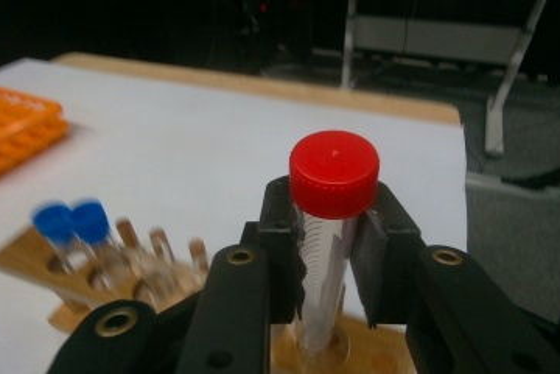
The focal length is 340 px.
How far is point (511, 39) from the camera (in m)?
1.45
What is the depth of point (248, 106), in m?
0.49
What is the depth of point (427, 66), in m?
2.06
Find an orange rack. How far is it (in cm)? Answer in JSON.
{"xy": [13, 120], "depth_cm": 38.9}
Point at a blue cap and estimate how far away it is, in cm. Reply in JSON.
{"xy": [52, 217], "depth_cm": 16.5}
